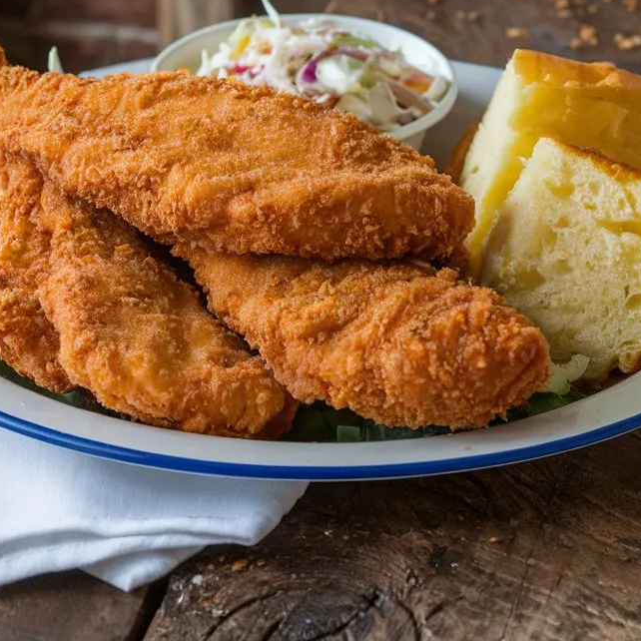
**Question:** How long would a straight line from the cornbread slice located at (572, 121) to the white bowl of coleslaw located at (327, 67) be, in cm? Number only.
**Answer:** 11.3

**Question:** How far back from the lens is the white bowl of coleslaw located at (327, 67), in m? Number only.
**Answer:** 0.737

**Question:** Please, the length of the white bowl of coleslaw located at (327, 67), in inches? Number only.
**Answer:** 4.3

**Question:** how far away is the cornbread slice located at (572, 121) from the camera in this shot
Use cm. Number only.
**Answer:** 65.7

